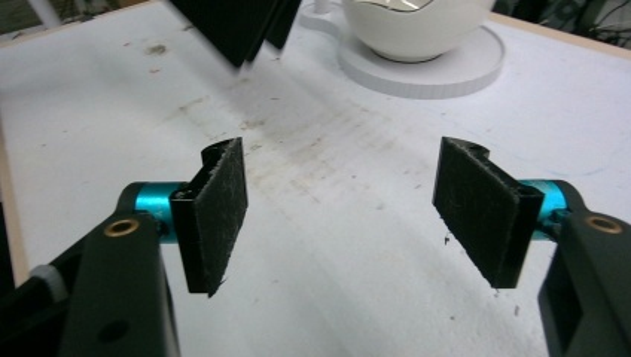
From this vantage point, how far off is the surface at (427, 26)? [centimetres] 26.0cm.
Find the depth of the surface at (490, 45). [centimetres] 32.3cm.
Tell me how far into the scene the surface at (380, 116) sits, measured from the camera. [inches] 10.9in.
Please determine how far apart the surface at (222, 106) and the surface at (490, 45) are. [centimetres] 27.2cm.
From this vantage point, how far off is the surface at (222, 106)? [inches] 11.9in.
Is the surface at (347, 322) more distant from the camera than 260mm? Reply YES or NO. NO.
